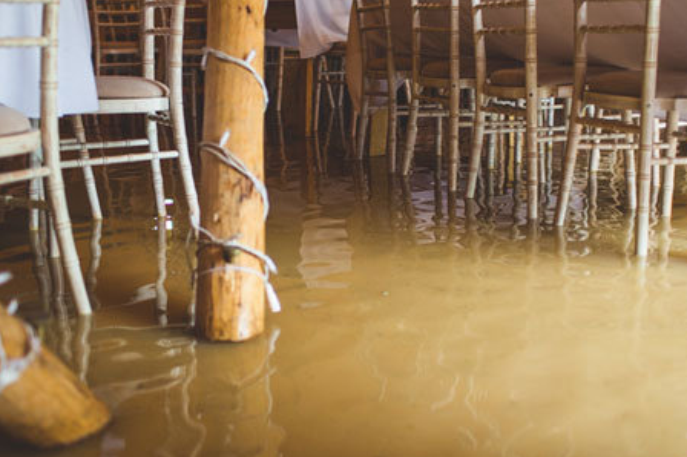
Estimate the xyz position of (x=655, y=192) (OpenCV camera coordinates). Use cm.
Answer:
(126, -15, 350)

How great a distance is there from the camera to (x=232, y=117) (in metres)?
1.94

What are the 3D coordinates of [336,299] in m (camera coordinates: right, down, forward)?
(-0.02, 0.19, 2.29)

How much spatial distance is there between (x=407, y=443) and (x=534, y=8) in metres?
2.14

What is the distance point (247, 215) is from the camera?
1.96 m

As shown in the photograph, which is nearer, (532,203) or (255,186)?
(255,186)

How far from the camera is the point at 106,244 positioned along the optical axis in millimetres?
2851

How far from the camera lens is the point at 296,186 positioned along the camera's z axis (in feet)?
13.1

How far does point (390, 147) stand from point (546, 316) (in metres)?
2.38

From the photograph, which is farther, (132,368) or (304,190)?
(304,190)

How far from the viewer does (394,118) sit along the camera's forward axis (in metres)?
4.47

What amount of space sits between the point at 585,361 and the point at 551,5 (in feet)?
6.61

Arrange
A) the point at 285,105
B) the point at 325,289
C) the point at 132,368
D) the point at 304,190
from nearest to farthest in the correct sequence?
the point at 132,368 < the point at 325,289 < the point at 304,190 < the point at 285,105

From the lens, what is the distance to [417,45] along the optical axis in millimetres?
4021

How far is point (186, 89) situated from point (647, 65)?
594 cm

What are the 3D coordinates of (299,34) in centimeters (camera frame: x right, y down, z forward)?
(-28, -124, 543)

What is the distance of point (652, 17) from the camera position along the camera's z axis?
2514 mm

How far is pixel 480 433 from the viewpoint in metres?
1.52

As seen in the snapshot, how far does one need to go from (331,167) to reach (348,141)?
3.62ft

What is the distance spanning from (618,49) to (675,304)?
132 centimetres

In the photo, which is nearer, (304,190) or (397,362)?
(397,362)

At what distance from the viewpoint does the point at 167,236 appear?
2953 mm

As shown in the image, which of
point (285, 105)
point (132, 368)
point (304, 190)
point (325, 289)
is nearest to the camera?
point (132, 368)
